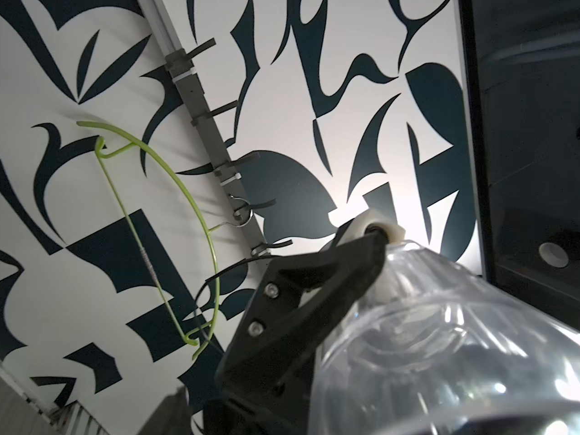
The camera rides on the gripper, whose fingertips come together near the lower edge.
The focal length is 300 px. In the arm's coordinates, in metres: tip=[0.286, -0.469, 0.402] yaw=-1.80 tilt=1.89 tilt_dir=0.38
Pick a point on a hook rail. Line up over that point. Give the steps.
Hook rail: pixel (208, 127)
Going straight down, the gripper lands: left of the picture
Gap right in the picture ~ -0.287 m, ignoring height (the point only appears right of the landing spot because of the viewpoint)
Gap up in the picture ~ 0.329 m
Picture right, in the arm's axes = (cos(yaw), sin(yaw)) = (cos(-1.80), sin(-1.80)) = (-0.227, -0.974)
Picture up, in the arm's axes = (-sin(yaw), cos(yaw)) = (0.974, -0.227)
Move = gap right * picture right + gap up * picture up = -0.287 * (-0.227, -0.974) + 0.329 * (0.974, -0.227) = (0.386, 0.205) m
New position = tip + move = (0.286, -0.469) + (0.386, 0.205) = (0.672, -0.264) m
Distance to move = sqrt(0.386**2 + 0.205**2) = 0.437 m
Already lined up (within 0.02 m)? 0.437 >= 0.02, so no
